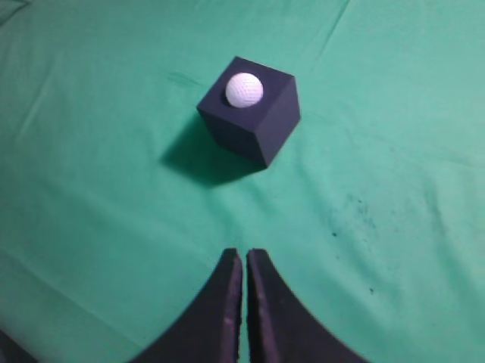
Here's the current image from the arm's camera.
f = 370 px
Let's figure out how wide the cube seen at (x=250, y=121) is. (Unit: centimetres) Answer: Approximately 11.0 centimetres.
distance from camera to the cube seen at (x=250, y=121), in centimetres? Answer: Approximately 38.5 centimetres.
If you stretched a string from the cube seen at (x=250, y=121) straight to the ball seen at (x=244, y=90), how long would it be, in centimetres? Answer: Approximately 3.4 centimetres.
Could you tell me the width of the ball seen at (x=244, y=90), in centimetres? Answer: Approximately 4.0 centimetres.
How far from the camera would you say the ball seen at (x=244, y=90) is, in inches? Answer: Approximately 15.3 inches.
